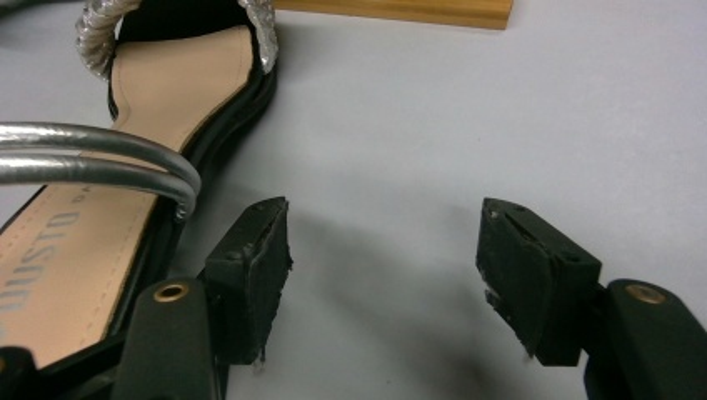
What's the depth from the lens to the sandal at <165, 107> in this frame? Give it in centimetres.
The depth is 14.9 centimetres.

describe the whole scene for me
A wrist camera view shows two black gripper fingers, open with nothing between them. On the left is a sandal with a tan insole, silvery straps and a black sole, partly cut off by the frame. The edge of something wooden shows at the top.

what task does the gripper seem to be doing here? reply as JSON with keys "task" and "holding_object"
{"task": "probably getting ready to pick up or move the sandal, though it isn't certain from one frame", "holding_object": false}

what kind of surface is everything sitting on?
A plain, smooth light grey or whitish surface, likely a tabletop.

